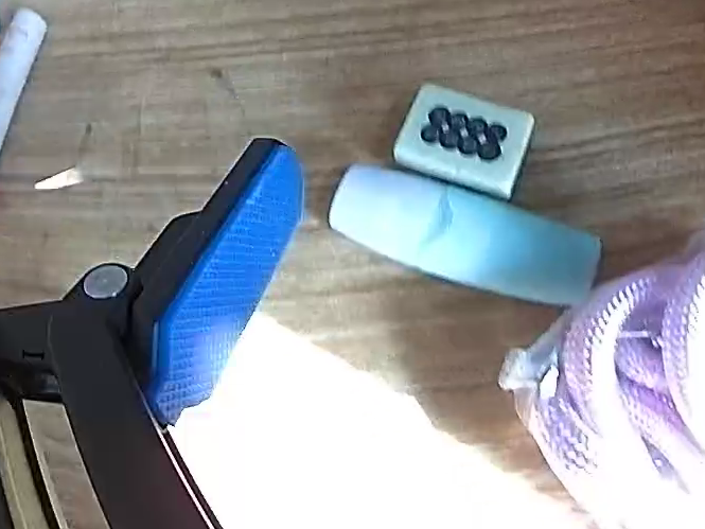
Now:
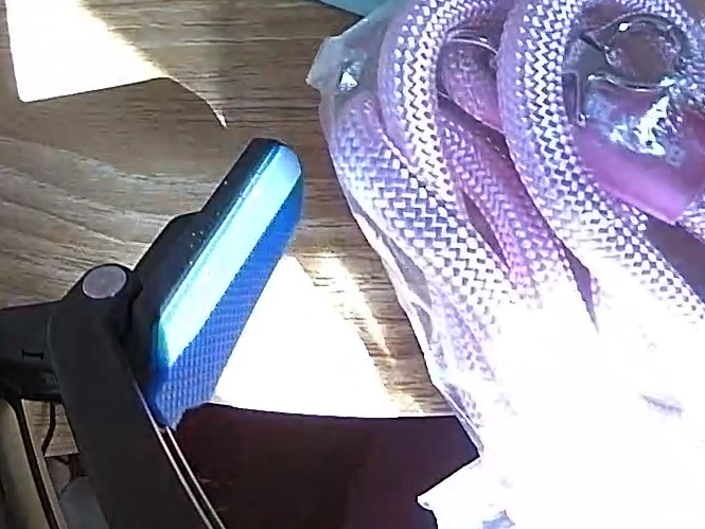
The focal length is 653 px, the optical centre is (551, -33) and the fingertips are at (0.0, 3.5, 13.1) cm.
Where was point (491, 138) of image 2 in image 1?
[662, 399]
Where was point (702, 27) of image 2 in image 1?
out of view
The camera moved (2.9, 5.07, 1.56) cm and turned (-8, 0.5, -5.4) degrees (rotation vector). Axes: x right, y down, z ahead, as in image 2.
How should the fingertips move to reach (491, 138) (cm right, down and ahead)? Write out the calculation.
In image 1: (662, 399)
Lens distortion: too large to triangulate
Estimated depth ≈ 11.2 cm
Right of the camera = (x − centre x) × depth / focal length = (491 − 551) × 11.2 / 653 = -1.0 cm
Down from the camera = (y − centre y) × depth / focal length = (138 − (-33)) × 11.2 / 653 = 2.9 cm
From the fingertips = (right, down, depth) − fingertips = (-1.0, 2.9, 11.2) − (0.0, 3.5, 13.1) = (-1.0, -0.6, -1.9) cm
Between the fingers? yes
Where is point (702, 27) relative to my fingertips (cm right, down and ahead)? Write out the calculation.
In image 1: out of view, so can't triangulate
Estimated depth ≈ 12.6 cm
Right of the camera = (x − centre x) × depth / focal length = (702 − 551) × 12.6 / 653 = 2.9 cm
Down from the camera = (y − centre y) × depth / focal length = (27 − (-33)) × 12.6 / 653 = 1.2 cm
From the fingertips = (right, down, depth) − fingertips = (2.9, 1.2, 12.6) − (0.0, 3.5, 13.1) = (2.9, -2.3, -0.5) cm
Between the fingers? no
